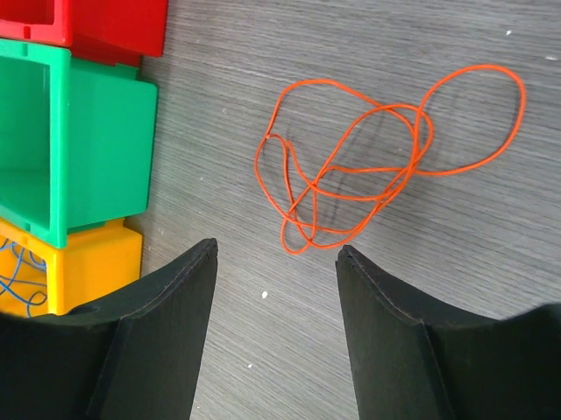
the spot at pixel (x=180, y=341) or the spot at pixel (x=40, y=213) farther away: The spot at pixel (x=40, y=213).
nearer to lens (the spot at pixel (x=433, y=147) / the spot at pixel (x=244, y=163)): The spot at pixel (x=433, y=147).
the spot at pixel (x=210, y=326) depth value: 27 centimeters.
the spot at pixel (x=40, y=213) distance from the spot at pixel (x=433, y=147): 26 centimeters.
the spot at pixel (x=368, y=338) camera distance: 10 centimeters.
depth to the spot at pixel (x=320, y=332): 23 centimeters.
